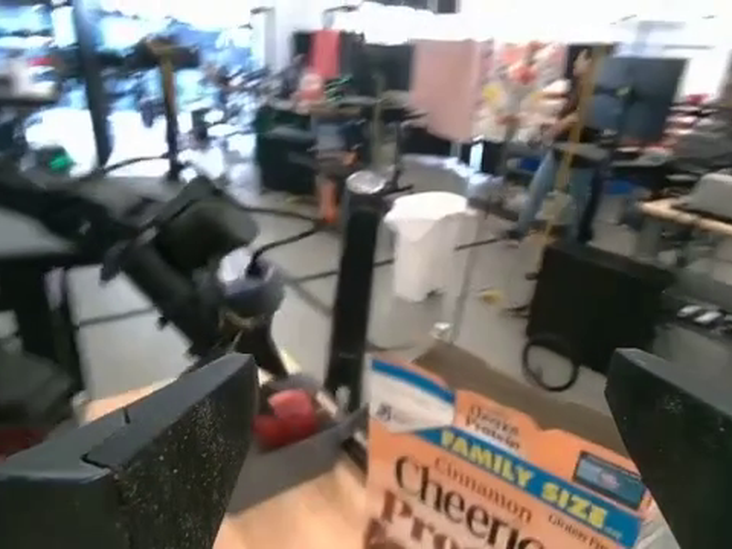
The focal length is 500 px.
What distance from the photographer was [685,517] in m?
0.082

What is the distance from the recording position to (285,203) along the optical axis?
192.31 inches

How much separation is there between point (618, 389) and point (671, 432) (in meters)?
0.019

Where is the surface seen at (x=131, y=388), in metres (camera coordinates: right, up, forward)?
(-0.976, -0.476, 2.128)

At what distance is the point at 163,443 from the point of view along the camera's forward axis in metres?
0.072

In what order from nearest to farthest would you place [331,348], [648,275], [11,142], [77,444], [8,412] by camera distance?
[77,444], [8,412], [331,348], [648,275], [11,142]

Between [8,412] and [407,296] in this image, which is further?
[407,296]

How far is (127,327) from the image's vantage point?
2546 millimetres

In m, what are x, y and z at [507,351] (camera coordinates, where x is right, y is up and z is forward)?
(0.754, -0.410, 2.613)

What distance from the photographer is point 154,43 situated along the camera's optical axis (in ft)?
3.999

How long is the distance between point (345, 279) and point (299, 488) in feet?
3.636

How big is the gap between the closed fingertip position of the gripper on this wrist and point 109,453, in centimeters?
6.6

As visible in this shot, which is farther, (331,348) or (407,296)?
(407,296)

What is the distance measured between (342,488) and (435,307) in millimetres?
2493

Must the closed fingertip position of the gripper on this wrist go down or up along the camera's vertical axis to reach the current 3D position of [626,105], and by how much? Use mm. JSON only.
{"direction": "up", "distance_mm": 952}

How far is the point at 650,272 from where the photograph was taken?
2262 millimetres

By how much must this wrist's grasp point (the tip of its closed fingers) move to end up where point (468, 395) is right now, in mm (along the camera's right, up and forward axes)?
(53, -63, 224)

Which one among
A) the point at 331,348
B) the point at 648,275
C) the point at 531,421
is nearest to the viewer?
the point at 531,421

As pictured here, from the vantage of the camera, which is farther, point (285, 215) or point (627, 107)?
point (285, 215)

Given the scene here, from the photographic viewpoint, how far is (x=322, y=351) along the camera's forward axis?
2.688m

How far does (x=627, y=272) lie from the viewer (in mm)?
2237

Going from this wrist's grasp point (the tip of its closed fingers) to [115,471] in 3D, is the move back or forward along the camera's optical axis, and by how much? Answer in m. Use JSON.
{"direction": "back", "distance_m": 0.046}

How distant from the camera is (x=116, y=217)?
1.505 ft

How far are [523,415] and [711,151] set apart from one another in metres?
3.127

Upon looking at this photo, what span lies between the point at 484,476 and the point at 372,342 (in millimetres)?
2399

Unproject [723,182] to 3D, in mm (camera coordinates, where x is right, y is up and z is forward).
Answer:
(1686, 435, 2239)

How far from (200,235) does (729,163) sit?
10.076 ft
